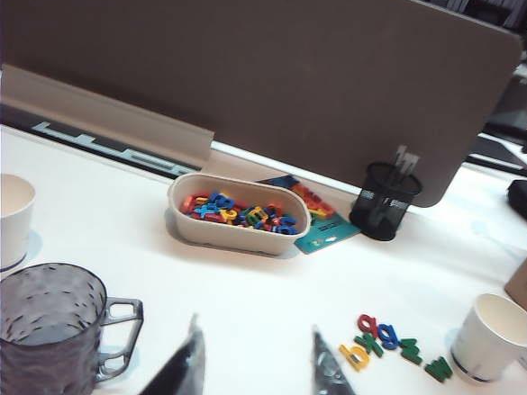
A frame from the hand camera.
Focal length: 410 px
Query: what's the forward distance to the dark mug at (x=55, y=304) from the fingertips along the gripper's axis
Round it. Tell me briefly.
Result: 7 in in the pointing direction.
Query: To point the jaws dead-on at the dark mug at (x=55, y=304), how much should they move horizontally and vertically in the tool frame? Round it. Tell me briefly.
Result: It's 7 in to the left and 7 in down.
